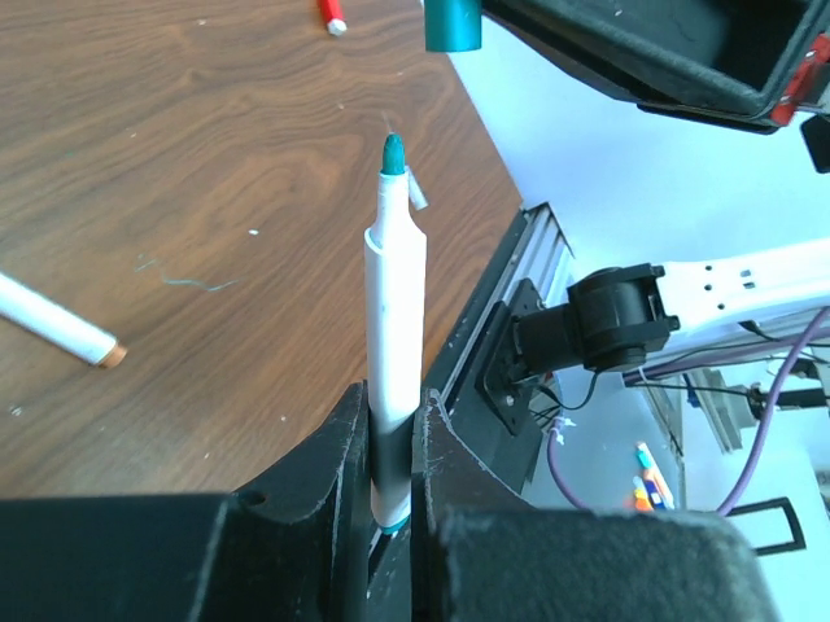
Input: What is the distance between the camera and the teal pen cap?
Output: around 0.103 m
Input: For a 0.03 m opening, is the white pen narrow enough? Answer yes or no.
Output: yes
